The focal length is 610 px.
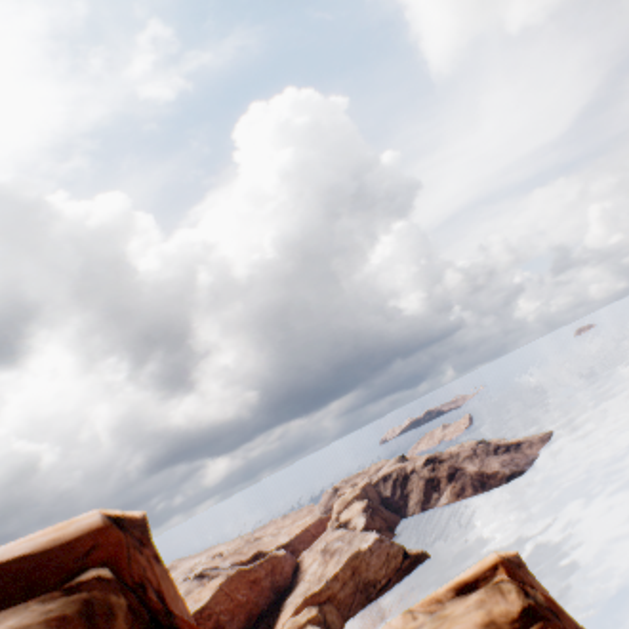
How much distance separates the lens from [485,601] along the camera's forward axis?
22.3 meters

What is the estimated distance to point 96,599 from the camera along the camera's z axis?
7.88 metres

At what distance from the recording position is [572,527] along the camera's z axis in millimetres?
76112

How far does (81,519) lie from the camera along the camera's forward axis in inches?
383

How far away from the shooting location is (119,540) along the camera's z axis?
9574 millimetres

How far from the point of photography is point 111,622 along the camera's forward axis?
25.1ft

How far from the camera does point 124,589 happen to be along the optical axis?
322 inches

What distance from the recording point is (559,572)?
6630 cm

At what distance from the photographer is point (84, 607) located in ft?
25.3
